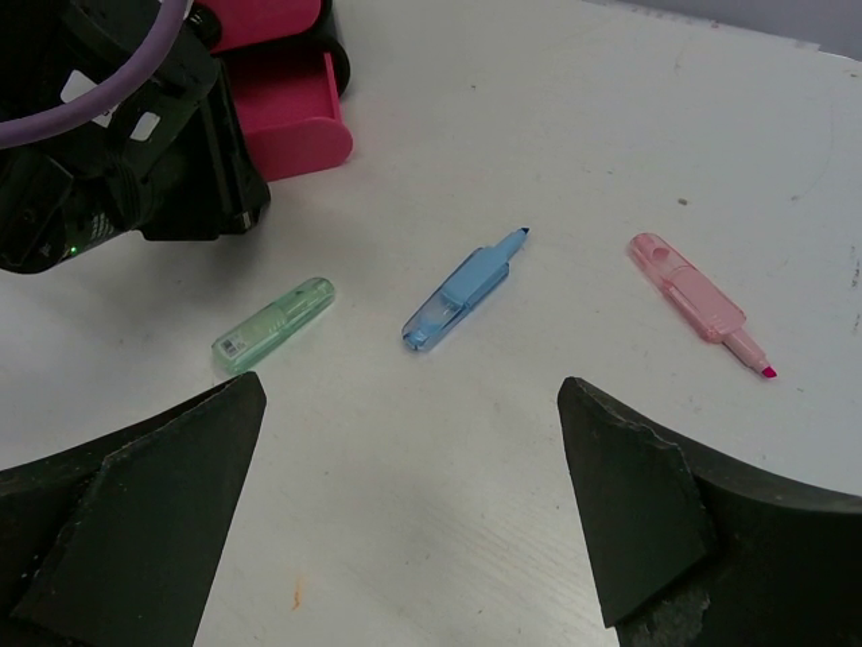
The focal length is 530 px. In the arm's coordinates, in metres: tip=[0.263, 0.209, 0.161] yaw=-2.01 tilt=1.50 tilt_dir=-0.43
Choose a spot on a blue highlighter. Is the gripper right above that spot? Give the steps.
Blue highlighter: pixel (482, 270)
Going straight down, the gripper lands at: (450, 526)
Gap right in the picture ≈ 0.024 m
Gap up in the picture ≈ 0.153 m
Picture right, in the arm's axes = (cos(yaw), sin(yaw)) = (cos(-2.01), sin(-2.01)) = (-0.425, -0.905)
Picture up, in the arm's axes = (-sin(yaw), cos(yaw)) = (0.905, -0.425)
Move = gap right × picture right + gap up × picture up = 0.024 × (-0.425, -0.905) + 0.153 × (0.905, -0.425) = (0.128, -0.087) m
New position = tip + move = (0.263, 0.209) + (0.128, -0.087) = (0.391, 0.122) m
Length of the move = √(0.128² + (-0.087)²) = 0.155 m
Lined up (within 0.02 m)? 0.155 ≥ 0.02, so no
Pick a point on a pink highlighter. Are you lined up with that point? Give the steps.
Pink highlighter: pixel (714, 316)
Going straight down, the gripper lands at: (450, 526)
Gap right in the picture ≈ 0.156 m
Gap up in the picture ≈ 0.111 m
Picture right, in the arm's axes = (cos(yaw), sin(yaw)) = (cos(-2.01), sin(-2.01)) = (-0.425, -0.905)
Picture up, in the arm's axes = (-sin(yaw), cos(yaw)) = (0.905, -0.425)
Move = gap right × picture right + gap up × picture up = 0.156 × (-0.425, -0.905) + 0.111 × (0.905, -0.425) = (0.034, -0.188) m
New position = tip + move = (0.263, 0.209) + (0.034, -0.188) = (0.297, 0.021) m
Length of the move = √(0.034² + (-0.188)²) = 0.191 m
Lined up (within 0.02 m)? 0.191 ≥ 0.02, so no
